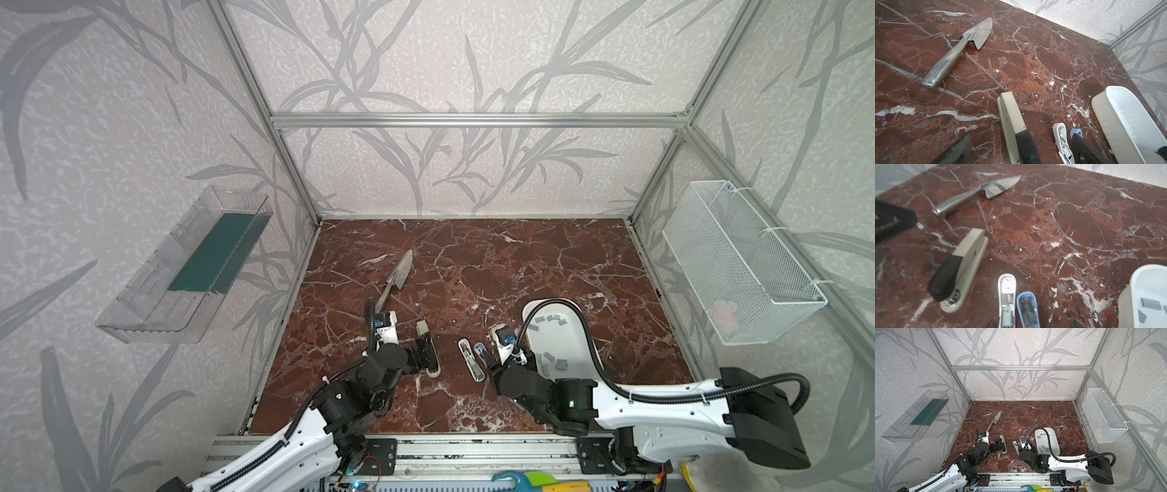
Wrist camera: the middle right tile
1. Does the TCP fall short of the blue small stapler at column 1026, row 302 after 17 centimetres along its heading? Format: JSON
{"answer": false}
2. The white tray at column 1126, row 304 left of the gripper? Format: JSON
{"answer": false}
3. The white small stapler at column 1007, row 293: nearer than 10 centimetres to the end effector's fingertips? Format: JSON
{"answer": false}
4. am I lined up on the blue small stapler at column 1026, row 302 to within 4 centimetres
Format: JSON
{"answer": false}
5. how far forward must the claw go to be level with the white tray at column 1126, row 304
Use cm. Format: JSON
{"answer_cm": 7.3}
